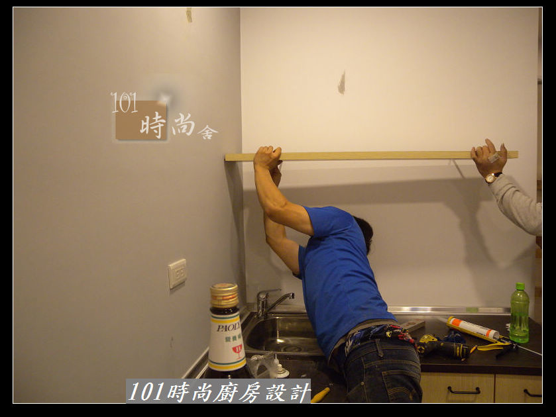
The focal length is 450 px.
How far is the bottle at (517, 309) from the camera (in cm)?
174.2
